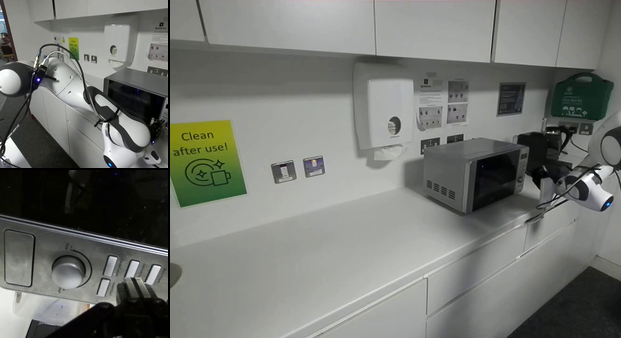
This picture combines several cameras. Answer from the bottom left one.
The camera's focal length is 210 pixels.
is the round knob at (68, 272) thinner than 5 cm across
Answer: yep
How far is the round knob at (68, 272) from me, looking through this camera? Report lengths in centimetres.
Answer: 19.5 cm
